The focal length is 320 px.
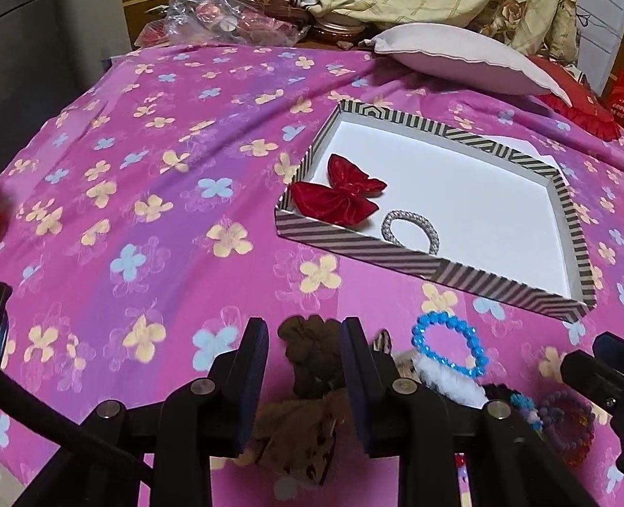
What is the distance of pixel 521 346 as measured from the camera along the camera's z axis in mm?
233

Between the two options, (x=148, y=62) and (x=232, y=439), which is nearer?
(x=232, y=439)

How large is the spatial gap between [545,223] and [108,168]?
1.912 feet

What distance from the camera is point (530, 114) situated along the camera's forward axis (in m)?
0.460

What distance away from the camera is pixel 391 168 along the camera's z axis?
1.183 ft

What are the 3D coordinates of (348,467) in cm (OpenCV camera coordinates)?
(2.6, 14.7, 18.1)

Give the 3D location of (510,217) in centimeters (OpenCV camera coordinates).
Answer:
(23.8, -4.2, 32.5)

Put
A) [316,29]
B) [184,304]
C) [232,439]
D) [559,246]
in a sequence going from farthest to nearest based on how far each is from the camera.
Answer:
[316,29]
[559,246]
[184,304]
[232,439]

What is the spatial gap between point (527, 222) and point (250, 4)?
33.87 inches

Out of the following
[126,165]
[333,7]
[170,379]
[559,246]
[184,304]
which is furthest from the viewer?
[333,7]

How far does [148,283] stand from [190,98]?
0.365 m

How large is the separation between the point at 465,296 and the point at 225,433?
0.835ft

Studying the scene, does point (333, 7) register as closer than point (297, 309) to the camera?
No

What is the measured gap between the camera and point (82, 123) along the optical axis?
427mm

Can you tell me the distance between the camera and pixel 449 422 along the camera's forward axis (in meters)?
0.062

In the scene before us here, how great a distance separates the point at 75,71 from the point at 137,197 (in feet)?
4.919

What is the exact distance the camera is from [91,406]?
18.8cm

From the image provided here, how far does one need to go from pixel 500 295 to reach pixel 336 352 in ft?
0.542

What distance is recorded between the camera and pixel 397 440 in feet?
0.217

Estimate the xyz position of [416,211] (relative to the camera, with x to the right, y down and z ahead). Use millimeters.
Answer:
(110, -44, 320)

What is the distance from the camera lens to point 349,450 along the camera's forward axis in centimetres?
18.9

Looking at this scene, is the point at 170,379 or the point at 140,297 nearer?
the point at 170,379

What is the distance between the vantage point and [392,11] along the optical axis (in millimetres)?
668
